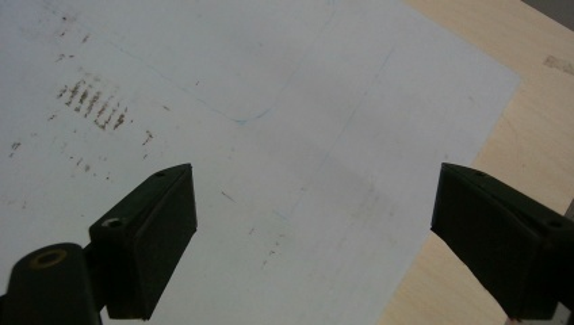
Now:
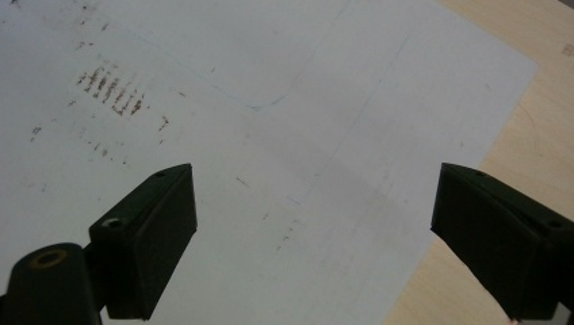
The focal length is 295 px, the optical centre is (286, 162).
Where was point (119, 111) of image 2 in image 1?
[102, 125]
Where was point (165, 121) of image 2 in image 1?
[149, 135]
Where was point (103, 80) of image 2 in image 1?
[85, 94]
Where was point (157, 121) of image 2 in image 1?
[141, 135]
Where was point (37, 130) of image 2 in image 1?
[16, 145]
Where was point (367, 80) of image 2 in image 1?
[352, 92]
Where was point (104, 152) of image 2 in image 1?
[87, 167]
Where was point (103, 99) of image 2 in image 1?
[85, 113]
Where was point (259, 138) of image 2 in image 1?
[244, 152]
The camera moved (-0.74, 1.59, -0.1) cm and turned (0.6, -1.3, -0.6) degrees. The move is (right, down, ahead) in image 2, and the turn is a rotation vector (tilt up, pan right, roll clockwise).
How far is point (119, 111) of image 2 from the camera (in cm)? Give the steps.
In image 1: (102, 125)
Lens distortion: small
With the camera's turn undone = (102, 125) rotated by (-0.6, 1.3, 0.6) degrees = (112, 127)
Disparity in y = 127 − 111 = 16 px
Pixels from centre = 127 − 162 = -35 px
Depth = (focal length × move down − pixels from centre × move ahead) / disparity = (295 × 1.59 − (-35) × (-0.1)) / 16 = (469.05 − 3.5) / 16 = 465.55 / 16 = 29.1 cm
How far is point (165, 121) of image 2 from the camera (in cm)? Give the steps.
In image 1: (149, 135)
Lens distortion: small
With the camera's turn undone = (149, 135) rotated by (-0.6, 1.3, 0.6) degrees = (157, 137)
Disparity in y = 137 − 121 = 16 px
Pixels from centre = 137 − 162 = -25 px
Depth = (focal length × move down − pixels from centre × move ahead) / disparity = (295 × 1.59 − (-25) × (-0.1)) / 16 = (469.05 − 2.5) / 16 = 466.55 / 16 = 29.2 cm
